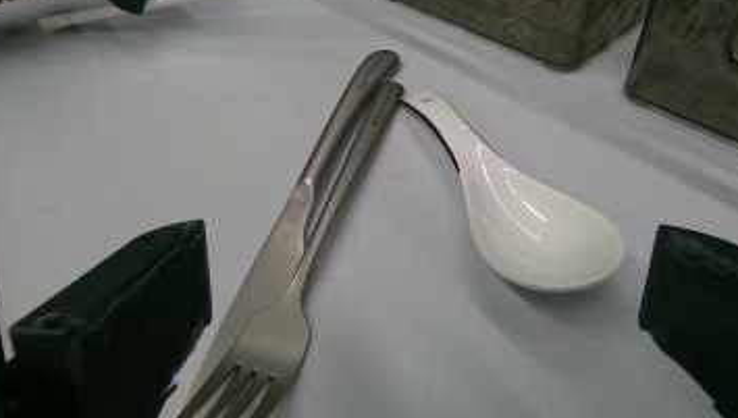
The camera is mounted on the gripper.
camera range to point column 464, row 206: 0.176 meters
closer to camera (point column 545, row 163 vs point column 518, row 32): point column 545, row 163
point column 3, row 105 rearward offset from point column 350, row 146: 0.083 meters
